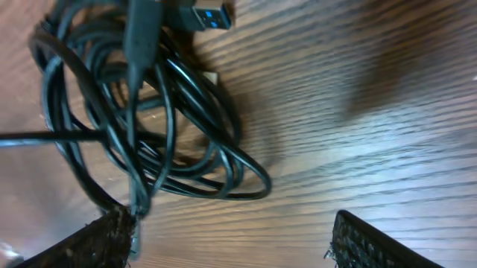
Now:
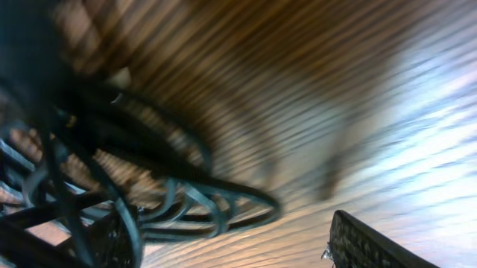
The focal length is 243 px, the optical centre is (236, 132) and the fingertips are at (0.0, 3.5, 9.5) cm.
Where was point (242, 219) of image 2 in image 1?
[240, 192]
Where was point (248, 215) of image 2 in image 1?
[246, 190]
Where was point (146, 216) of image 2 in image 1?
[175, 168]
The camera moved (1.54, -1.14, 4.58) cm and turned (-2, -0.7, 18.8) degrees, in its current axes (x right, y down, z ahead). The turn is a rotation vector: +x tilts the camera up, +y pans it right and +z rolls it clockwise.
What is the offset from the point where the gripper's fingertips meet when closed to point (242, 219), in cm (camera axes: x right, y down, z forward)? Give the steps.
Match in image 1: (240, 192)
Lens distortion: small
Without the rotation = (240, 192) rotated by (2, 0.7, -18.8) degrees = (260, 178)
Disparity in y = 178 - 219 = -41 px
Pixels from centre = 178 - 132 = 46 px
Depth = (focal length · move down - pixels from centre · move ahead) / disparity = (243 · (-1.14) - 46 · 4.58) / (-41) = (-277.02 - 210.68) / (-41) = -487.7 / (-41) = 11.9 cm
Right of the camera = (x - centre x) · depth / focal length = (242 - 236) · 11.9 / 243 = 0.3 cm
Down from the camera = (y - centre y) · depth / focal length = (219 - 132) · 11.9 / 243 = 4.3 cm
Offset = (right, down, depth) - fingertips = (0.3, 4.3, 11.9) - (0.0, 3.5, 9.5) = (0.3, 0.8, 2.4) cm
Would the fingertips close on that exact spot? no
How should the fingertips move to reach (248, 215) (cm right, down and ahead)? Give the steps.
Match in image 1: (246, 190)
Lens distortion: small
Without the rotation = (246, 190) rotated by (2, 0.7, -18.8) degrees = (266, 175)
Disparity in y = 175 - 215 = -40 px
Pixels from centre = 175 - 132 = 43 px
Depth = (focal length · move down - pixels from centre · move ahead) / disparity = (243 · (-1.14) - 43 · 4.58) / (-40) = (-277.02 - 196.94) / (-40) = -473.96 / (-40) = 11.8 cm
Right of the camera = (x - centre x) · depth / focal length = (248 - 236) · 11.8 / 243 = 0.6 cm
Down from the camera = (y - centre y) · depth / focal length = (215 - 132) · 11.8 / 243 = 4.0 cm
Offset = (right, down, depth) - fingertips = (0.6, 4.0, 11.8) - (0.0, 3.5, 9.5) = (0.6, 0.5, 2.3) cm
Would the fingertips close on that exact spot? no
